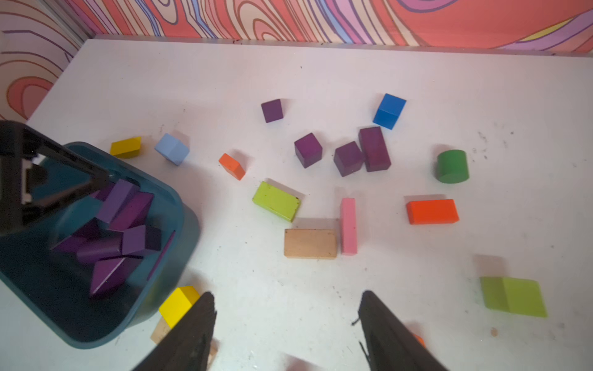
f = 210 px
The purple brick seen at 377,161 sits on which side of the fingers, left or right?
It's right for the purple brick seen at 377,161.
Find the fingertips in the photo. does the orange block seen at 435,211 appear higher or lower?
In the photo, the orange block seen at 435,211 appears higher than the fingertips.
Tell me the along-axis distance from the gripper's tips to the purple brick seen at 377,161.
Roughly 20.4 centimetres ahead of the tips.
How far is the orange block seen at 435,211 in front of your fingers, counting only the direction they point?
15.2 centimetres in the pointing direction.
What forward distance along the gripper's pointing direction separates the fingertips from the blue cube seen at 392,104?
About 25.1 centimetres, forward only.
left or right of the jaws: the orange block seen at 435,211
From what I can see, right.
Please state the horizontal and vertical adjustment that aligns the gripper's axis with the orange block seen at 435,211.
Move 18.1 centimetres right and 5.2 centimetres down.
